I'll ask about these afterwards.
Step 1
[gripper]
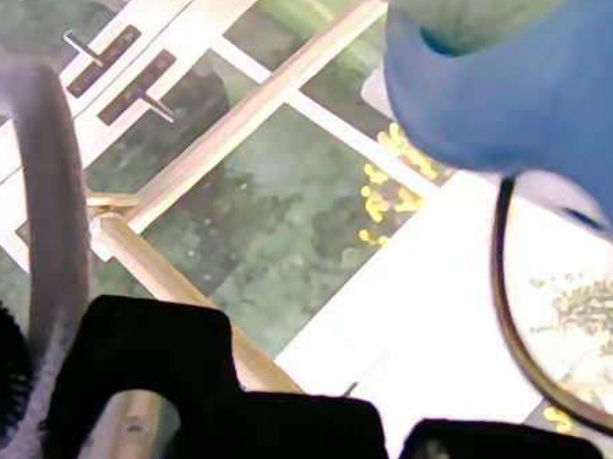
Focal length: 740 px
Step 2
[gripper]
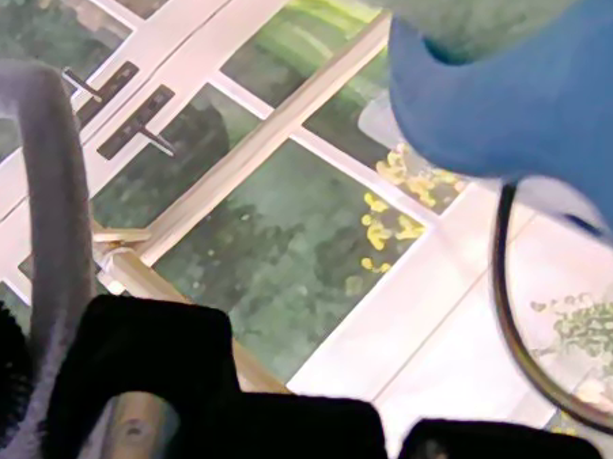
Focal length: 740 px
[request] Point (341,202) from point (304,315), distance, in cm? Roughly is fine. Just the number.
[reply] 9
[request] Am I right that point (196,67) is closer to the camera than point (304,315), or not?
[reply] No
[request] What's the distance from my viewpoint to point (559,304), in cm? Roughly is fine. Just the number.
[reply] 48
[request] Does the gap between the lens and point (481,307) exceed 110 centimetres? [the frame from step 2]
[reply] No
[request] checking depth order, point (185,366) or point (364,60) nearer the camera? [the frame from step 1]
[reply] point (185,366)
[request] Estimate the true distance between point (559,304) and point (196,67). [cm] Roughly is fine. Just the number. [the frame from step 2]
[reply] 32
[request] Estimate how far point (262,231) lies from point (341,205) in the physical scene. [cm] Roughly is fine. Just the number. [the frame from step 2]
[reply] 6
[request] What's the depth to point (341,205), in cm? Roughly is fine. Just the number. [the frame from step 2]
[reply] 52
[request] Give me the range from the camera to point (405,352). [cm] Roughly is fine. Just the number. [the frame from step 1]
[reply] 47
